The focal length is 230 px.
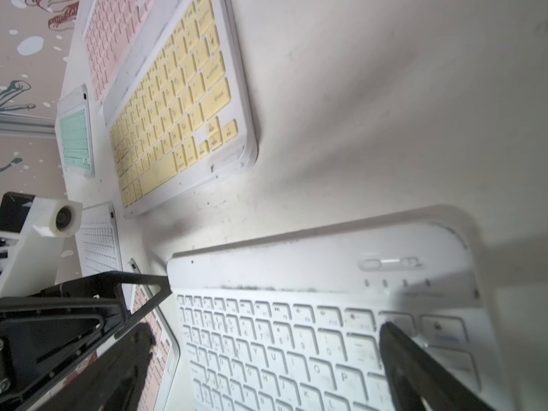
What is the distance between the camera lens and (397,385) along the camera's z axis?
86 millimetres

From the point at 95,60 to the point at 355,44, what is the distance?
0.39m

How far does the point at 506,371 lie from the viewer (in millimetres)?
90

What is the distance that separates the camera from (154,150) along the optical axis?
22.5cm

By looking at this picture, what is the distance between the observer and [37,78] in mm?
508

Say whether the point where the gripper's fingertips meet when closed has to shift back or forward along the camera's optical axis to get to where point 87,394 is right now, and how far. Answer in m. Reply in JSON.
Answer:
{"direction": "back", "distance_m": 0.034}

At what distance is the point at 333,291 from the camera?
5.13 inches

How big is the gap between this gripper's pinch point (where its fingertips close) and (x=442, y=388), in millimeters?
58

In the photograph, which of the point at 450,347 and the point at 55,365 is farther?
the point at 55,365

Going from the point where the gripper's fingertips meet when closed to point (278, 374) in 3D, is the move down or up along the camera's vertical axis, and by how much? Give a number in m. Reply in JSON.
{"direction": "down", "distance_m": 0.061}

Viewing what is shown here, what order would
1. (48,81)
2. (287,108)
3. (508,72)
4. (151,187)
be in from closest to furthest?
(508,72), (287,108), (151,187), (48,81)

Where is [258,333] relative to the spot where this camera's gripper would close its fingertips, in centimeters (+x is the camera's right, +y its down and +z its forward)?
(-0.8, 3.8, 7.6)

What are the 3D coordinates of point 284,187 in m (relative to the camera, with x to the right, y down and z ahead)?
(0.006, -0.011, 0.143)

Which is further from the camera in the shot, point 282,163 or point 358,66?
point 282,163

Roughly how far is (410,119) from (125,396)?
0.15 m

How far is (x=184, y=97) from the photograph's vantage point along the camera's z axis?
18.1 centimetres

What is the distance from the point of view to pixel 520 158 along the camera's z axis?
3.19 inches

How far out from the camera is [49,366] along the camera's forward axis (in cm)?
13.9

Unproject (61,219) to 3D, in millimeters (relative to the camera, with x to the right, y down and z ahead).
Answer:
(-192, 11, 200)

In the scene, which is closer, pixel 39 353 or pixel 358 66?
pixel 358 66

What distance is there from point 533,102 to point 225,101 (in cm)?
14.0

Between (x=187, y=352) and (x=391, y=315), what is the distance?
0.747ft

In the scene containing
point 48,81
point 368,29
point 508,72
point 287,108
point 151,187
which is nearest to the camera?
point 508,72

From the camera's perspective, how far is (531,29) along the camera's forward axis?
7.6 centimetres

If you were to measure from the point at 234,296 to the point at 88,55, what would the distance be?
412 millimetres

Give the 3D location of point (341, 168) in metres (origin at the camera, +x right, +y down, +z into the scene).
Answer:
(0.034, -0.018, 0.119)

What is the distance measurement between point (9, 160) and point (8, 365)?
73.3 cm
